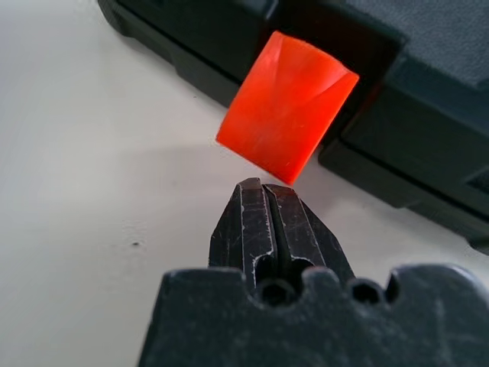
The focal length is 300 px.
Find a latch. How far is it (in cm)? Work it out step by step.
Location: (286, 107)
Opposite edges: (251, 161), (319, 49)
Span in the image = sqrt((319 - 251)**2 + (161 - 49)**2) = 131 px
True span ~ 3.3 cm
Distance from the camera = focal length * true span / span in the image = 300 * 3.3 / 131 = 7.6 cm
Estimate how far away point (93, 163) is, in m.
0.123
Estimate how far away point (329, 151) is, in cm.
11.3
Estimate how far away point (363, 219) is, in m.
0.120
